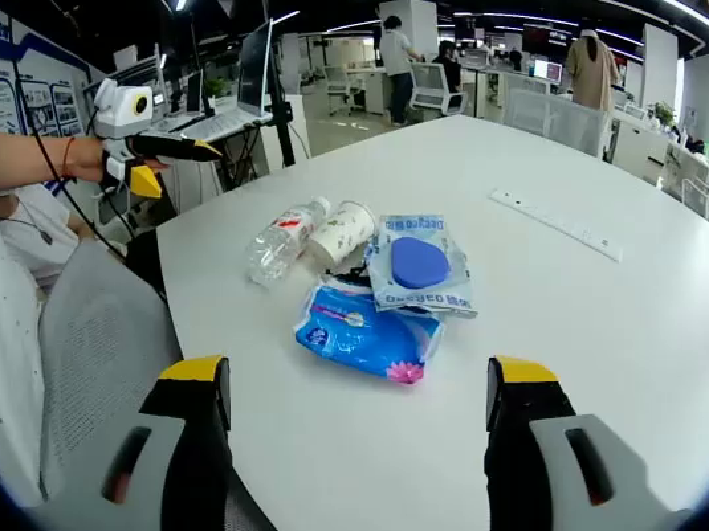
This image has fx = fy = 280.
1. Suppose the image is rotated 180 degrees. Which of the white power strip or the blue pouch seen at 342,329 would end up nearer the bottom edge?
the white power strip
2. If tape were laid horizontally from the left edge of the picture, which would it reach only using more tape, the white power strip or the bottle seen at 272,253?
the white power strip
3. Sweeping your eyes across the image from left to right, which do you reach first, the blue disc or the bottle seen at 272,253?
the bottle
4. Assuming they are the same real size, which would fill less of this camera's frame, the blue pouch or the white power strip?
the white power strip
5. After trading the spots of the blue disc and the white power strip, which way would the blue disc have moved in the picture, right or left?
right
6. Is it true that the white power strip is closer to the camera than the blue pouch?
no
